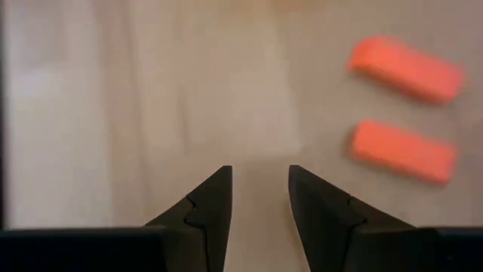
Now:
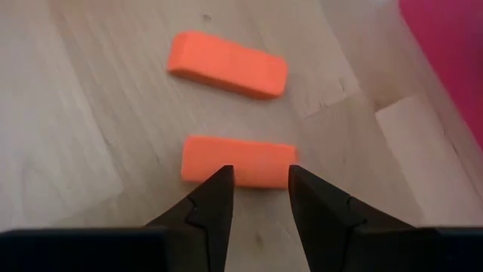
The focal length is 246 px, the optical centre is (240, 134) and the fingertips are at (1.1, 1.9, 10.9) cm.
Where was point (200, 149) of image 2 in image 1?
[372, 132]
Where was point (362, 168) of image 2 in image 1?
out of view
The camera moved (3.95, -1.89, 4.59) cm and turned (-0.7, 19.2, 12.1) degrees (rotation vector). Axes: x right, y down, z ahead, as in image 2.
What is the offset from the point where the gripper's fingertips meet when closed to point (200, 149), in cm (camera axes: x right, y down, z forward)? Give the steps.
In image 1: (372, 132)
Lens distortion: small
Corrected for the turn = (372, 132) rotated by (0.7, -19.2, -12.1) degrees = (276, 113)
Shift in x = 276 - 200 = 76 px
Pixels from centre = 276 - 240 = 36 px
Depth = (focal length · move right - pixels from centre · move ahead) / shift = (246 · 3.95 - 36 · 4.59) / 76 = (971.7 - 165.24) / 76 = 806.46 / 76 = 10.6 cm
Right of the camera = (x - centre x) · depth / focal length = (200 - 240) · 10.6 / 246 = -1.7 cm
Down from the camera = (y - centre y) · depth / focal length = (149 - 134) · 10.6 / 246 = 0.6 cm
Offset = (right, down, depth) - fingertips = (-1.7, 0.6, 10.6) - (1.1, 1.9, 10.9) = (-2.8, -1.3, -0.3) cm
Between the fingers? maybe
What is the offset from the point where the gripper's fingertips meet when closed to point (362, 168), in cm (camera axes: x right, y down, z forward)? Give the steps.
In image 1: out of view, so can't triangulate
Depth by eye ≈ 13.4 cm
Right of the camera = (x - centre x) · depth / focal length = (362 - 240) · 13.4 / 246 = 6.6 cm
Down from the camera = (y - centre y) · depth / focal length = (168 - 134) · 13.4 / 246 = 1.9 cm
Offset = (right, down, depth) - fingertips = (6.6, 1.9, 13.4) - (1.1, 1.9, 10.9) = (5.5, 0.0, 2.5) cm
Between the fingers? no
